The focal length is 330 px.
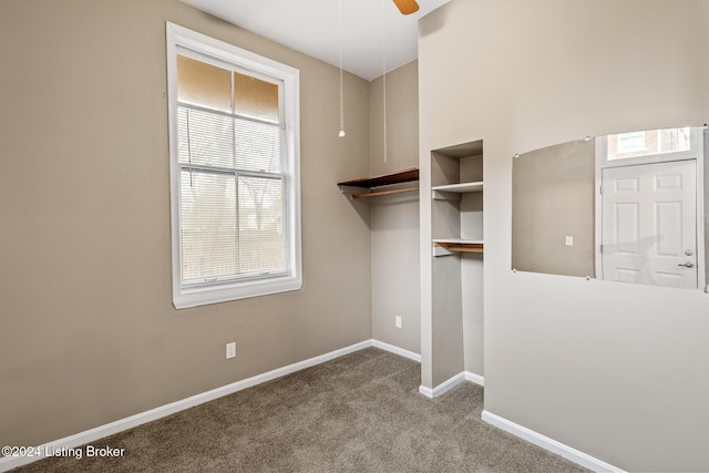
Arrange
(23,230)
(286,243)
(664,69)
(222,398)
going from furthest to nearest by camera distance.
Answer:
(286,243), (222,398), (23,230), (664,69)

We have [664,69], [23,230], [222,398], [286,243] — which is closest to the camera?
[664,69]

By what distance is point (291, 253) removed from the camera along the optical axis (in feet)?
10.6

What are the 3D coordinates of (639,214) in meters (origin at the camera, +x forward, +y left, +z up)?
(1.67, -1.42, 0.11)

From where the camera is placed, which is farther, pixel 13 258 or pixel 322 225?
pixel 322 225

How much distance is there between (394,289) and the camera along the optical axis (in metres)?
3.62

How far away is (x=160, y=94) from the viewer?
2.41m

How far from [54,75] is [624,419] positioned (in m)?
3.77

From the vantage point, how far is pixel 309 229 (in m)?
3.31

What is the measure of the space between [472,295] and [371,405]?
4.09ft

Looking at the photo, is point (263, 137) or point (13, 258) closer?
point (13, 258)

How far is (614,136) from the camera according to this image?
1.75 meters

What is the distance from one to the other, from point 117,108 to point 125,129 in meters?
0.14

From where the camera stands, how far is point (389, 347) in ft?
12.0

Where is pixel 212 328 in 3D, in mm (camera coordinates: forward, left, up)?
(2678, 1138, -735)

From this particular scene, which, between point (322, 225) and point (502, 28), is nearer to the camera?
point (502, 28)

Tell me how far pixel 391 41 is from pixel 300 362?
310 centimetres

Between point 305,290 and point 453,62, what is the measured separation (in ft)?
7.65

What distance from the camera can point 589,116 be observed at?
6.11ft

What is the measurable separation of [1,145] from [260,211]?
165 cm

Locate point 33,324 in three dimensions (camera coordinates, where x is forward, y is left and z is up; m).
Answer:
(1.97, 1.89, -0.52)

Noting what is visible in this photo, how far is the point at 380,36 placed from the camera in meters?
2.93

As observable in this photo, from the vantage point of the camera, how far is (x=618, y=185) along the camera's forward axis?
174 centimetres
